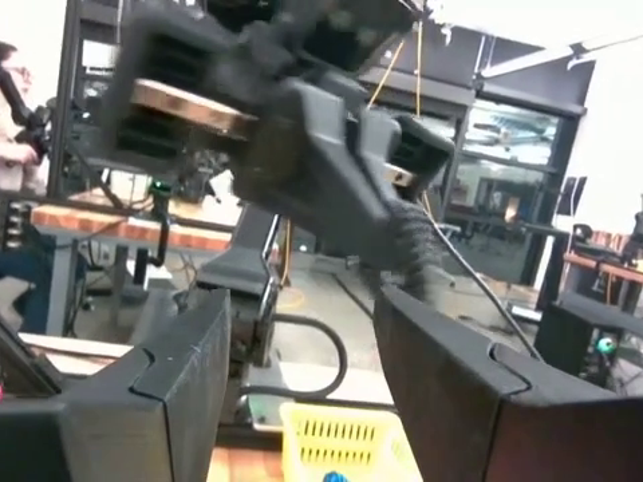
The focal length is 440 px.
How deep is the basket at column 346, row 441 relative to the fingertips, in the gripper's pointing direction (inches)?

approx. 8.1 inches

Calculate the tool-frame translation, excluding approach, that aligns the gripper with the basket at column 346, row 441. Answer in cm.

right 5.6 centimeters; down 25.5 centimeters

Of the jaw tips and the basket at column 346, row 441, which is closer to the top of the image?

the jaw tips

